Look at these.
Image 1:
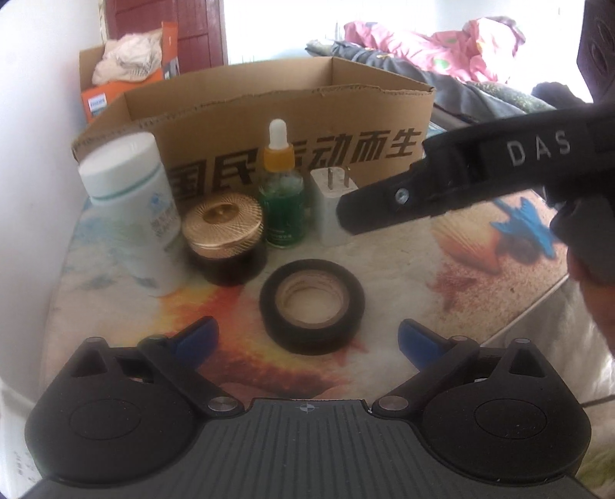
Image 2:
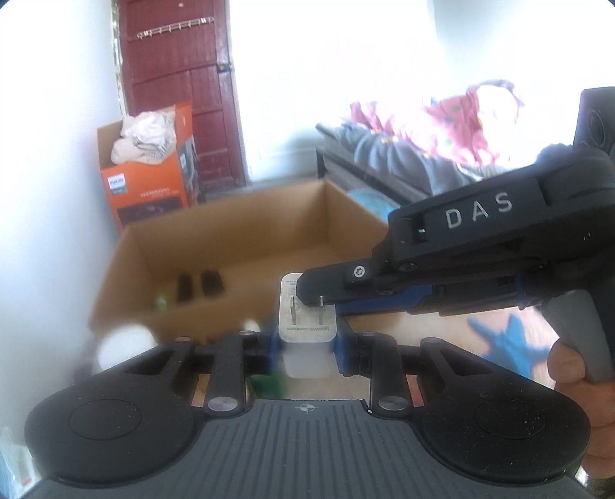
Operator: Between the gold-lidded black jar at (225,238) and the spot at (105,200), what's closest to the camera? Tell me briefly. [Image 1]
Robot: That would be the spot at (105,200).
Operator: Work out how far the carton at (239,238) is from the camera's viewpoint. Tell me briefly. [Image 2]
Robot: 41.0cm.
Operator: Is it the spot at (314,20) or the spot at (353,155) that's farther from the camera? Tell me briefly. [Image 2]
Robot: The spot at (314,20).
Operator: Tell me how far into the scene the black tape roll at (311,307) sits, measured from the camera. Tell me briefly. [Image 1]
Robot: Close to 17.8cm.
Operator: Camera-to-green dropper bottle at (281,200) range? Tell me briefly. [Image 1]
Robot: It's 18.3cm away.
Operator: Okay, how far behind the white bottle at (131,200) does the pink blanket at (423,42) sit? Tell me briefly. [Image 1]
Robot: 59.7cm farther.
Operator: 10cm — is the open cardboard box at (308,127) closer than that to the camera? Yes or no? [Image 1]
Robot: no
